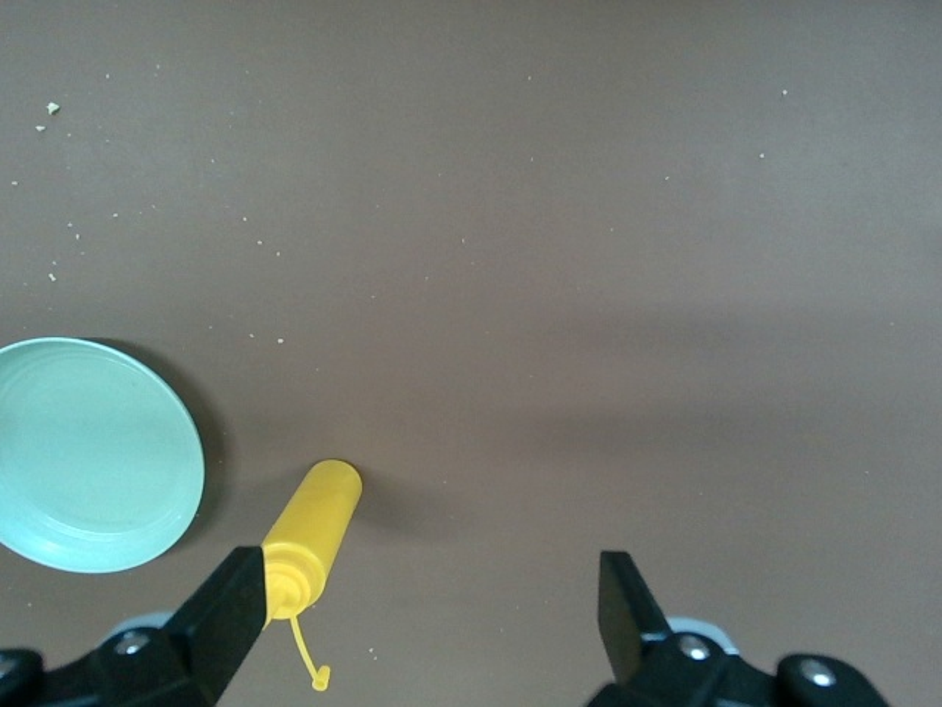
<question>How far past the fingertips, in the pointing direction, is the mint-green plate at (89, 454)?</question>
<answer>11.7 inches</answer>
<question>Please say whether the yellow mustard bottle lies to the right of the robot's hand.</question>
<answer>no</answer>
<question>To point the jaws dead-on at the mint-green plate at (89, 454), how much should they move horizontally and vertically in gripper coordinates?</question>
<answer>left 11.9 inches; down 2.2 inches</answer>
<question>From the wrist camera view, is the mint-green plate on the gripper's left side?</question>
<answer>yes</answer>
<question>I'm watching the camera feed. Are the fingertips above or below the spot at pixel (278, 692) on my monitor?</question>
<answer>above</answer>
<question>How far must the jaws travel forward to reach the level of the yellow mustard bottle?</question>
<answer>7.9 inches</answer>
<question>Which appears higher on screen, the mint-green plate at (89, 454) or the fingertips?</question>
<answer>the mint-green plate at (89, 454)</answer>
